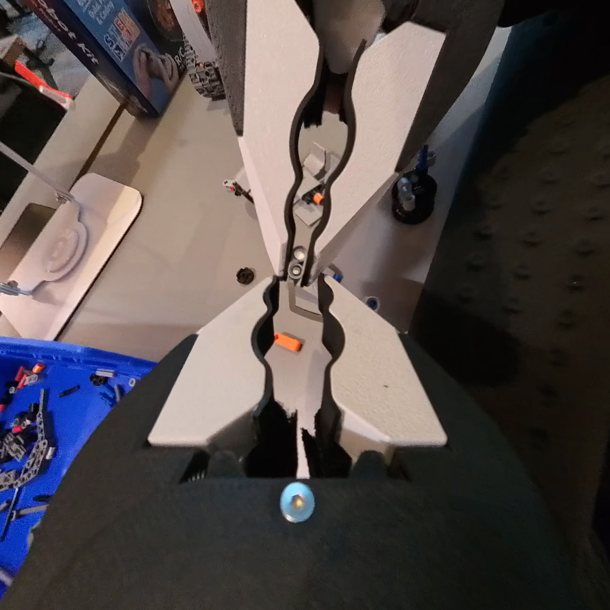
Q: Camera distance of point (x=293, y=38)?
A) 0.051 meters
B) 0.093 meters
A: B)
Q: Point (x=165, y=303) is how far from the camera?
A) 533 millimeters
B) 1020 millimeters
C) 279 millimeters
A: C)
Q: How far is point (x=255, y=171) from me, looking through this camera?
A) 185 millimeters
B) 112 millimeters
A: B)
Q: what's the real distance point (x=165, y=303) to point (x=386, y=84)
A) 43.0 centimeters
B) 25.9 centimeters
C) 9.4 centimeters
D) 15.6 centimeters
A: B)
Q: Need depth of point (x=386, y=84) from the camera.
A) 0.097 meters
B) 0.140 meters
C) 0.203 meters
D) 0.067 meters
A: A)
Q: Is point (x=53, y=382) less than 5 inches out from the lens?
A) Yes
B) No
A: B)
